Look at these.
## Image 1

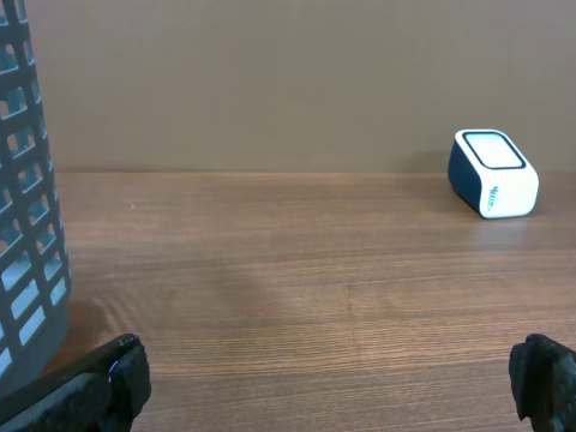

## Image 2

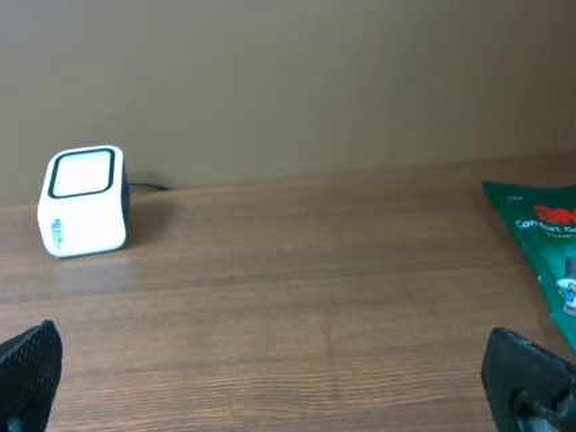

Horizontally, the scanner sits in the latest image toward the left.
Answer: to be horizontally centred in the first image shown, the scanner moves left.
